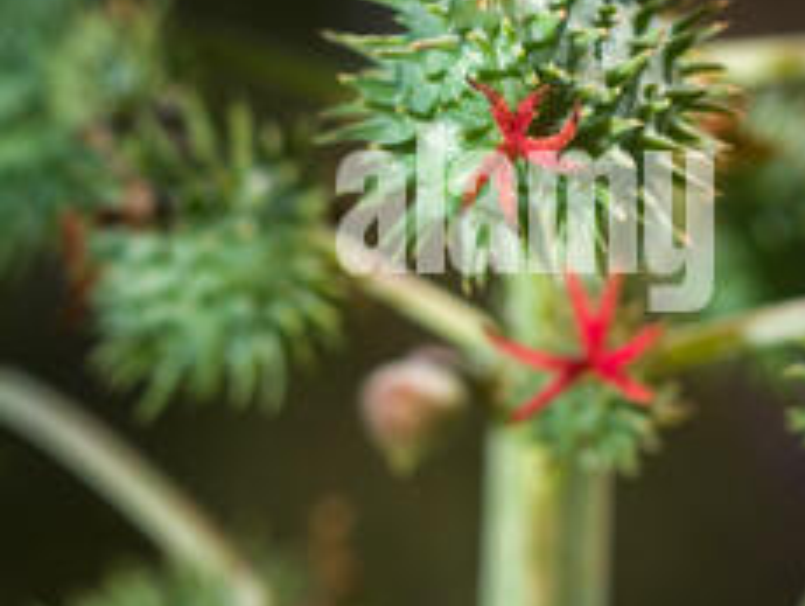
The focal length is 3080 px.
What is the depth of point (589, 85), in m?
0.174
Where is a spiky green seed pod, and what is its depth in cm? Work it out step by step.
Position in the image: (526, 47)
Edges: (341, 36), (719, 71)
Span in the image = √((719 − 341)² + (71 − 36)²) = 380 px
Real span ≈ 2.2 cm
Depth = focal length × real span / span in the image = 3080 × 2.2 / 380 = 17.8 cm
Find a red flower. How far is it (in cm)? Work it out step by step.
Position in the image: (589, 352)
Edges: (516, 411), (656, 327)
Span in the image = √((656 − 516)² + (411 − 327)²) = 163 px
Real span ≈ 1.0 cm
Depth = focal length × real span / span in the image = 3080 × 1.0 / 163 = 18.9 cm
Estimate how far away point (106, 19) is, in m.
0.222
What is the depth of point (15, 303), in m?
0.296
